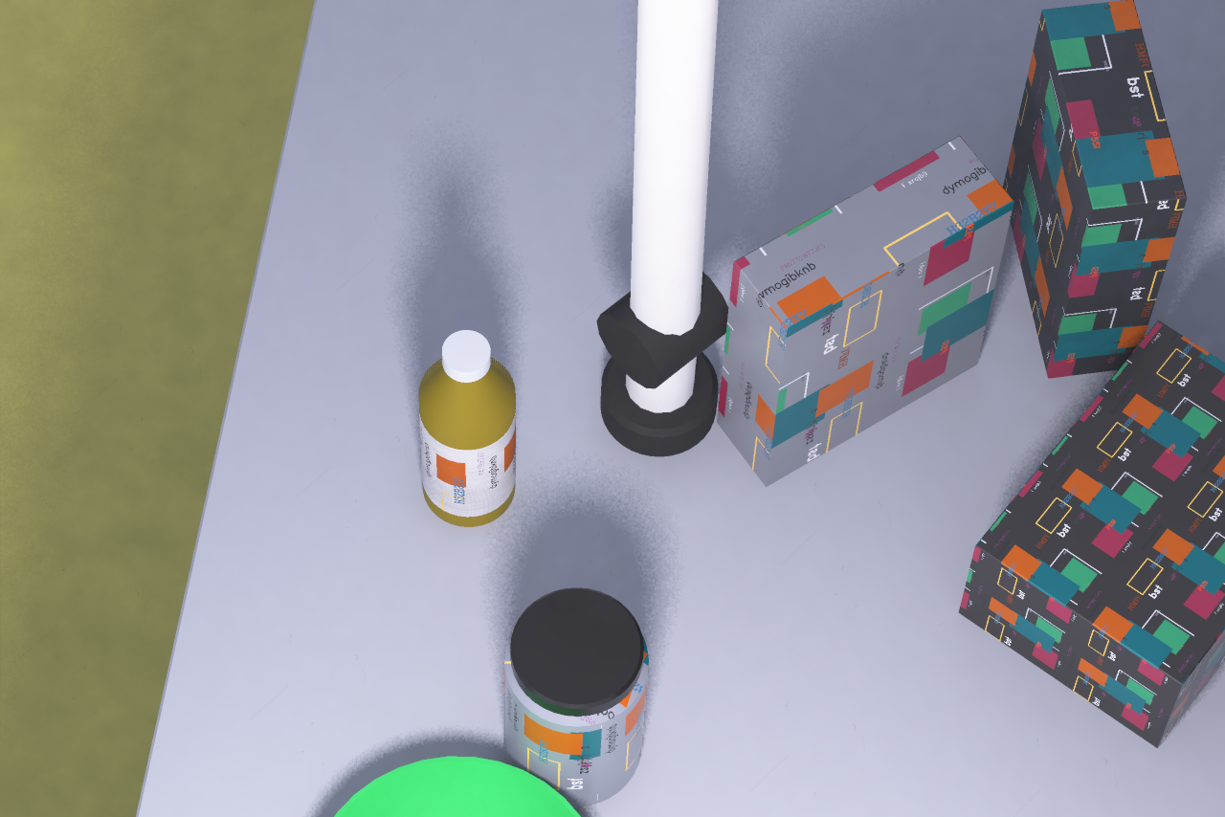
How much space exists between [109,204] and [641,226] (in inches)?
46.08

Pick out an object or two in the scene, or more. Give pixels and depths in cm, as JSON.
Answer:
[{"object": "jar", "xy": [576, 694], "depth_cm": 217.2}]

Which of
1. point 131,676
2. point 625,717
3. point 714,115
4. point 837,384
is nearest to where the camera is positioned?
point 625,717

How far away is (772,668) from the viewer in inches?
92.54

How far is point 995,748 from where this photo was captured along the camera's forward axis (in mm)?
2327

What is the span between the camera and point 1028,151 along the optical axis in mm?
2432

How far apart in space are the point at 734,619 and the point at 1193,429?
1.046ft

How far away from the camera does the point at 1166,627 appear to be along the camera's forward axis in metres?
2.262

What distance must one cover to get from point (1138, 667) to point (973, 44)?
1.751 ft

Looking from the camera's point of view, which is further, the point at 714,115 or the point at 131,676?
the point at 131,676

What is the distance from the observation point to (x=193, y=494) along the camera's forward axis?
314.4 centimetres

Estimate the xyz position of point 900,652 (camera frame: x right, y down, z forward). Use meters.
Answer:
(0.186, 0.158, 2.358)

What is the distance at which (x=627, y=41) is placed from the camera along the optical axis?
2582 mm

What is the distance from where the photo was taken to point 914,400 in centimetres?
244.5

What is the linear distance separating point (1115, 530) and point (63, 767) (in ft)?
3.543

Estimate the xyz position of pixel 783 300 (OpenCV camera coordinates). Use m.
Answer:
(0.105, -0.066, 2.240)

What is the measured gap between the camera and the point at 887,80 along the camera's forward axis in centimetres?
257.1

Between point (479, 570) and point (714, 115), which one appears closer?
point (479, 570)
